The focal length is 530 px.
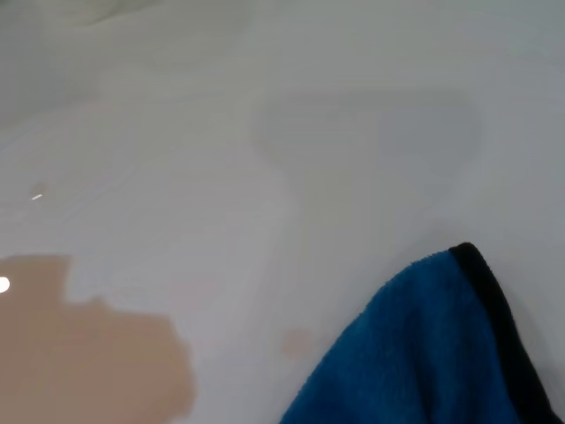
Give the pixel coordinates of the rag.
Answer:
(424, 349)

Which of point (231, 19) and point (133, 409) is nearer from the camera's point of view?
point (133, 409)

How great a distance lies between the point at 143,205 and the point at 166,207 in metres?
0.011

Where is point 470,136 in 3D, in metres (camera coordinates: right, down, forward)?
(0.083, -0.035, 0.245)

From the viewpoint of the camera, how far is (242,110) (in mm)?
265

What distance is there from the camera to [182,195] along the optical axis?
9.69 inches

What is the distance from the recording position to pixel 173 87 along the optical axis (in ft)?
0.905

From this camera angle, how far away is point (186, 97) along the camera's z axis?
10.70 inches

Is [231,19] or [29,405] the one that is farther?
[231,19]

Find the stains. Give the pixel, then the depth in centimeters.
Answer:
[88,353], 21.7 centimeters

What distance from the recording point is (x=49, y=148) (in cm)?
26.6

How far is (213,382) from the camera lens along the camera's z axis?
20.7 cm

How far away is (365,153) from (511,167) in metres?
0.064

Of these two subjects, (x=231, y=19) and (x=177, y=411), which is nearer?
(x=177, y=411)

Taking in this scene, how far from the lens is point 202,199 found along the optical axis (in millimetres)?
244

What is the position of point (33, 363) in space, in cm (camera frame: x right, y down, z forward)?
(-10.3, 6.1, 21.8)

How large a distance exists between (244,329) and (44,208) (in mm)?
113

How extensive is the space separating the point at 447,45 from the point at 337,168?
0.291 feet

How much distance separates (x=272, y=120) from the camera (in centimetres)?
26.0
